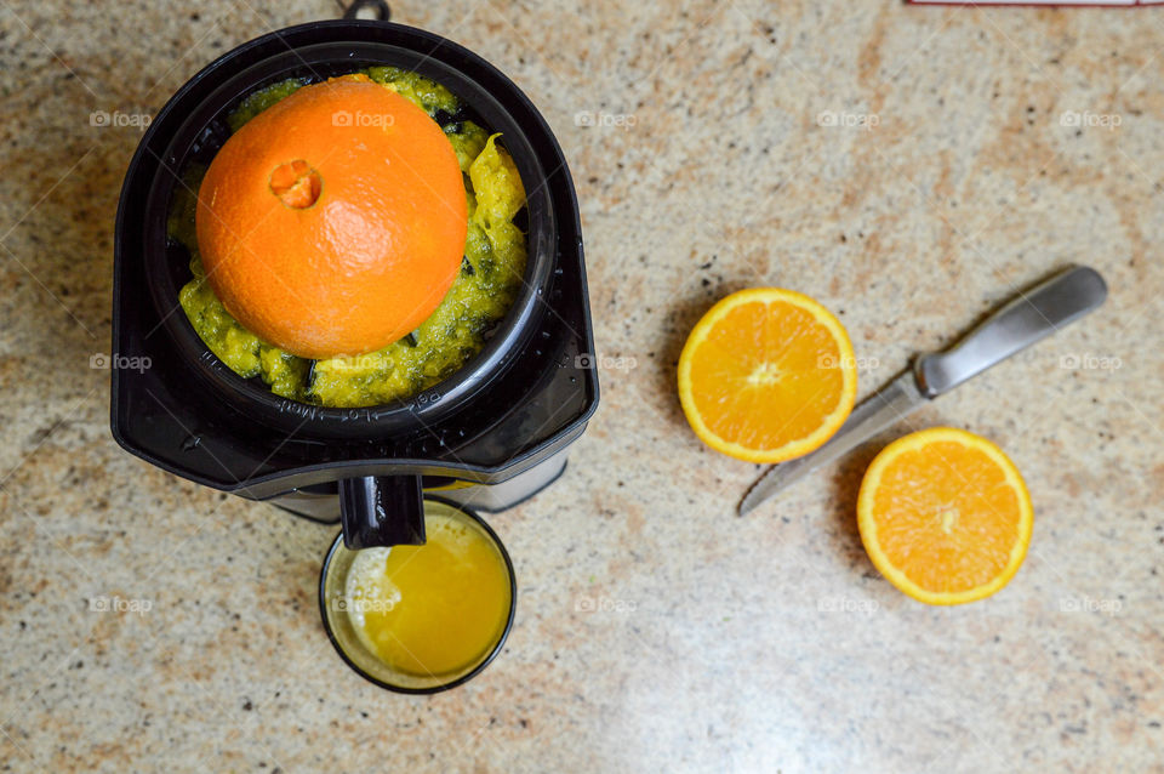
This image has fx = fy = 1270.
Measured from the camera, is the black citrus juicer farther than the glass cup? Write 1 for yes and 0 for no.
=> 0
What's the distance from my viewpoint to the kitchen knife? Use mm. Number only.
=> 541
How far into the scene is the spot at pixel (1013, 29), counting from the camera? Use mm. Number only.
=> 565
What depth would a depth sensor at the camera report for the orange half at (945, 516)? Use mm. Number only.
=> 523
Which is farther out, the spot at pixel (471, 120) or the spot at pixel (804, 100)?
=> spot at pixel (804, 100)
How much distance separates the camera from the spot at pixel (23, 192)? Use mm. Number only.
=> 534
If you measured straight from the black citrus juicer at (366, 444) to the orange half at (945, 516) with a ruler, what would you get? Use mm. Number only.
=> 251
